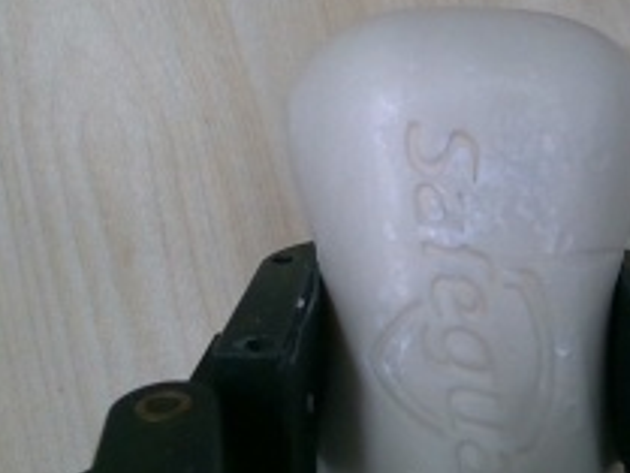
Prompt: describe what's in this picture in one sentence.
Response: a white bar of safeguard soap sits between the black jaws of a gripper, over a pale wood-grain surface.

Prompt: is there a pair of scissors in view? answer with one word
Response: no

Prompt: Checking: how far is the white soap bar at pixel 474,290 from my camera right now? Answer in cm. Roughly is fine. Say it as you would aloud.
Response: Seven centimetres.

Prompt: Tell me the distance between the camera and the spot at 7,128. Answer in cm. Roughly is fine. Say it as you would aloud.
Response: Sixteen centimetres.

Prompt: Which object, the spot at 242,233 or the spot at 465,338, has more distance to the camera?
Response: The spot at 242,233.

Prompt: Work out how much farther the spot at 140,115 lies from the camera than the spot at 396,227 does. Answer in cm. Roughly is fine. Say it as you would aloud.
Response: Eight centimetres.

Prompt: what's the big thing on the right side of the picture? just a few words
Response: a white bar of soap

